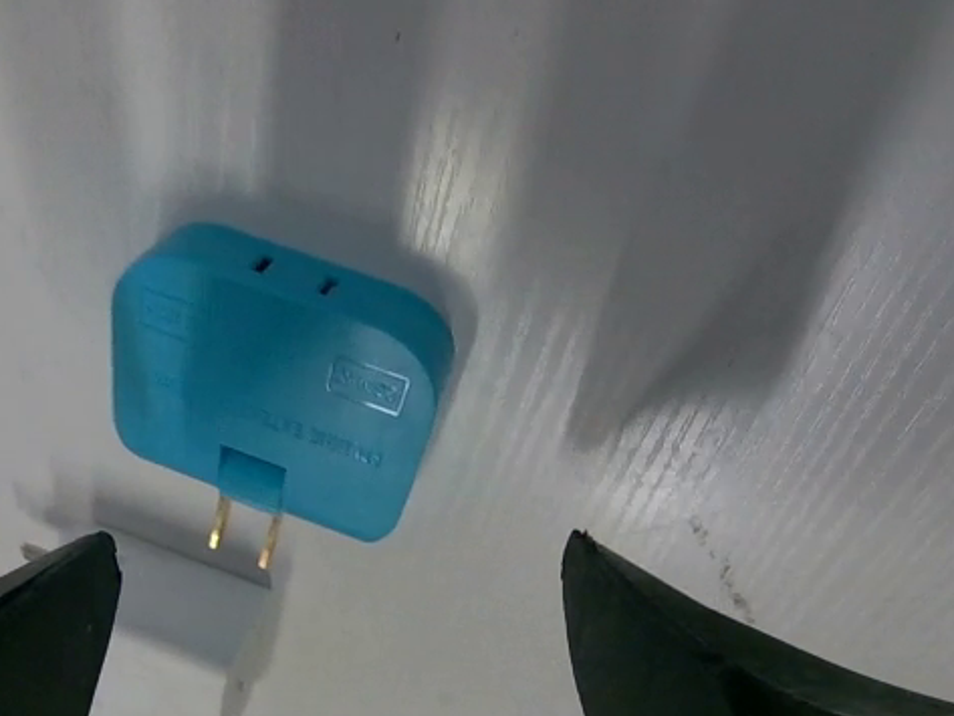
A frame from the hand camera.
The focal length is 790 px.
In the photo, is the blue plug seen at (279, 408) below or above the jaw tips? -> The blue plug seen at (279, 408) appears above the jaw tips in the photo.
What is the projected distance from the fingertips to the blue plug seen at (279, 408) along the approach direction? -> 2.4 cm in the pointing direction.
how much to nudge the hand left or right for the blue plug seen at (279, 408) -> Close to 1.1 cm left.
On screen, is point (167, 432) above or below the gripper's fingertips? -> Point (167, 432) appears above the gripper's fingertips in the camera image.
